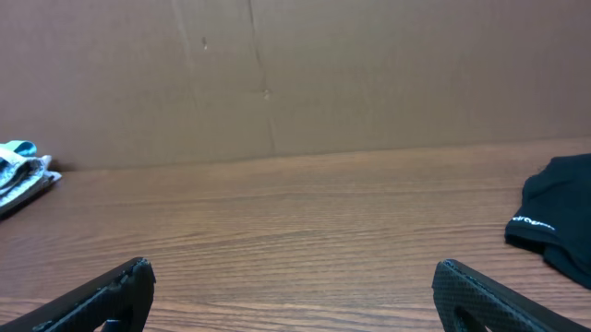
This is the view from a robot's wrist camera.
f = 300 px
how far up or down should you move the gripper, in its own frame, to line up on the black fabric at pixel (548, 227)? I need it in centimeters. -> 12.9 cm down
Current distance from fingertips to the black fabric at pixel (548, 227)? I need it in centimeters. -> Approximately 37.0 cm
